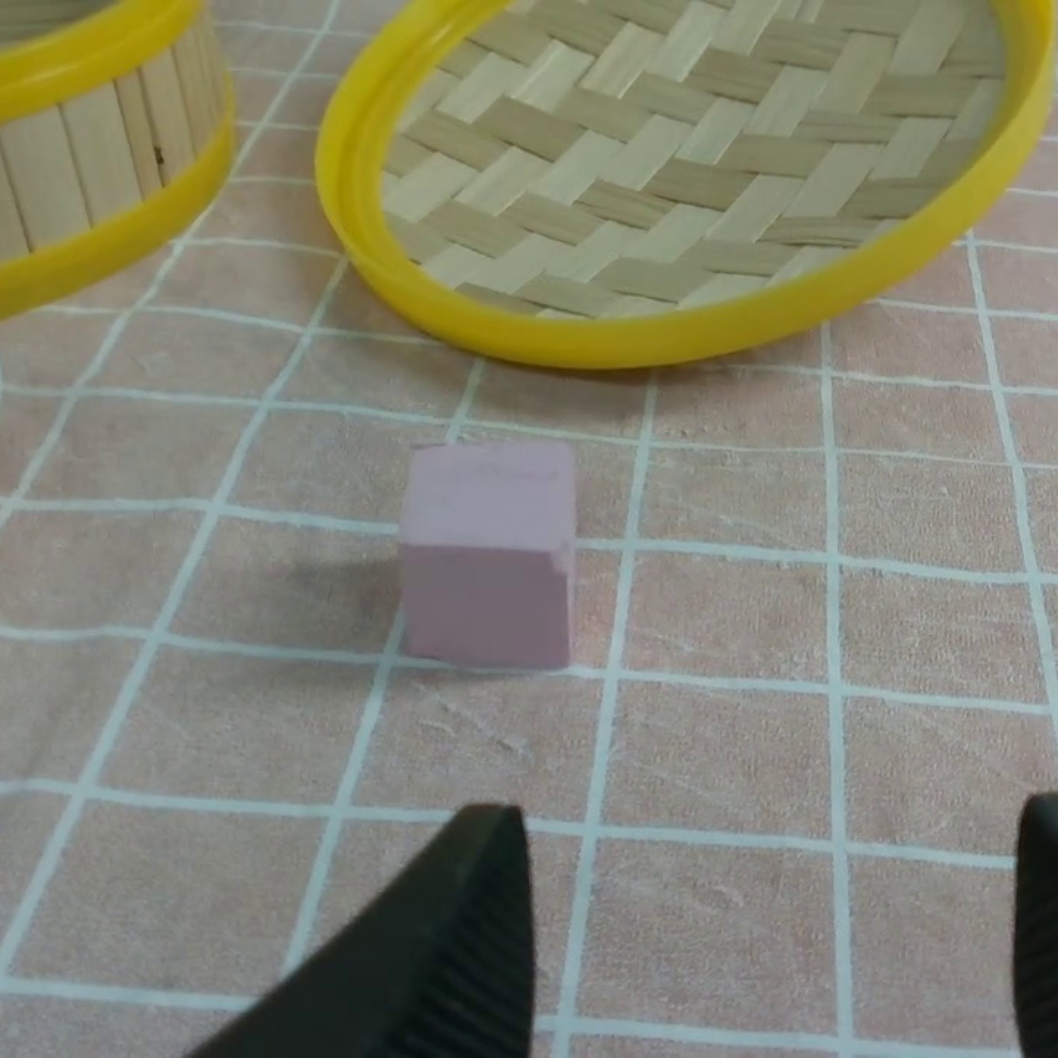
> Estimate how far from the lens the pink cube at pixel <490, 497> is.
Approx. 274mm.
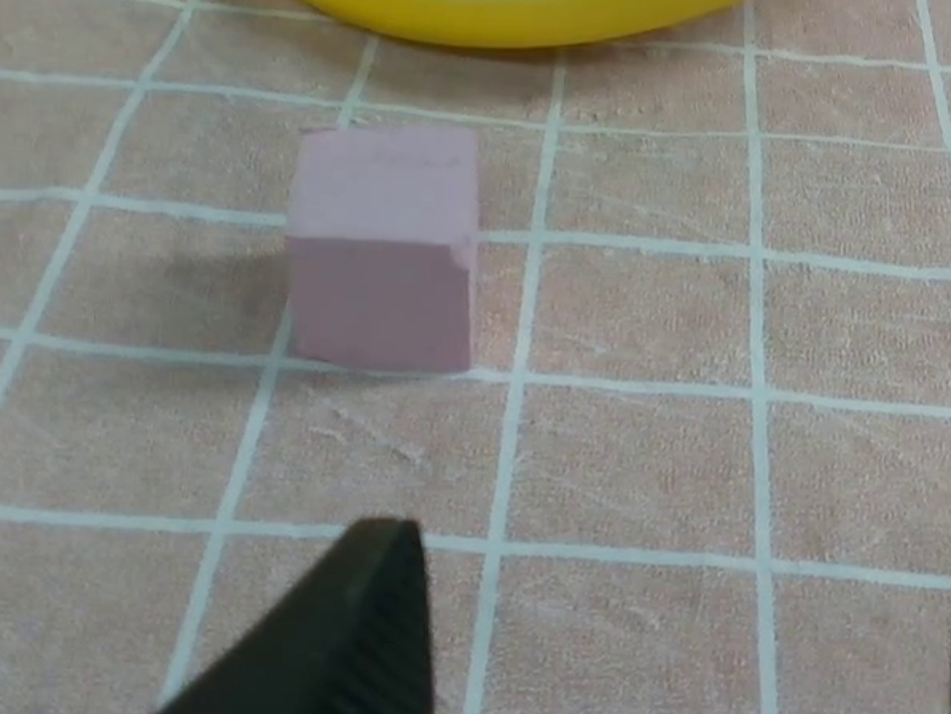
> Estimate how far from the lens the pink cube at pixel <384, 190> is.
Approx. 273mm.
